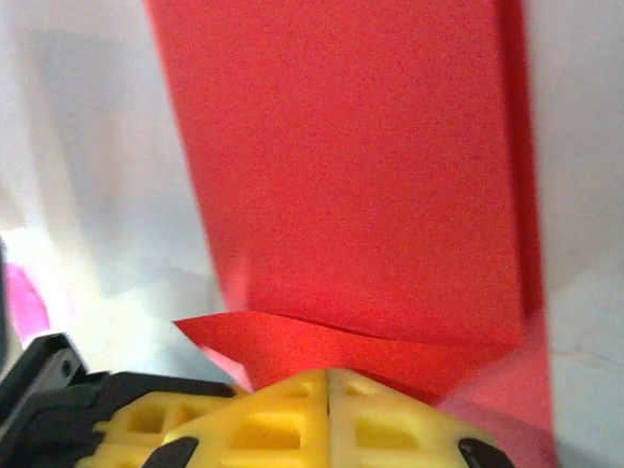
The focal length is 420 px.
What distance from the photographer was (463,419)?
0.281 ft

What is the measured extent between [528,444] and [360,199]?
0.057 meters

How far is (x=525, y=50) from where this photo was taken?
0.201ft

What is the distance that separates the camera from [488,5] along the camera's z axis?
6.3 cm

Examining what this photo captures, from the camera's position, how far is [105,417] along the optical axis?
0.120 m

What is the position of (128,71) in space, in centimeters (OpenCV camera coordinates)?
(-6.5, -5.8, 15.2)

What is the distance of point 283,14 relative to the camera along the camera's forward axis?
3.67 inches

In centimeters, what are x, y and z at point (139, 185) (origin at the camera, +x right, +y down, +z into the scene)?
(-6.9, -1.9, 17.2)

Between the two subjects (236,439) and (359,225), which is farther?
(359,225)

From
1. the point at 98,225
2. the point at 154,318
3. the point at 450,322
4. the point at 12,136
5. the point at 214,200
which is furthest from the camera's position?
the point at 12,136

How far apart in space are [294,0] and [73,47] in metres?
0.138

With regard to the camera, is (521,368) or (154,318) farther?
(154,318)

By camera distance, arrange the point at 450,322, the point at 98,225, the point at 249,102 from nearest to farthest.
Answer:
the point at 450,322 → the point at 249,102 → the point at 98,225

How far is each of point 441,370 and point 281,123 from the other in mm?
67

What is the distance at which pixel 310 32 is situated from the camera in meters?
0.089

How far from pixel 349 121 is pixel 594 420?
0.070 metres

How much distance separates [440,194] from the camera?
0.253 ft

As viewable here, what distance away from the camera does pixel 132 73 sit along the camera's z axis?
151mm

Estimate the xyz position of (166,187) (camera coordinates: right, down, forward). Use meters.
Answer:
(-0.053, -0.017, 0.155)

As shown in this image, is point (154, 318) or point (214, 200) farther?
point (154, 318)

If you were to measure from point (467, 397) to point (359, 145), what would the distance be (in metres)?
0.056

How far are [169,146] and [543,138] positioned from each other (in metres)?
0.119

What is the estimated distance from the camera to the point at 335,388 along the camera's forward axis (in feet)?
0.261
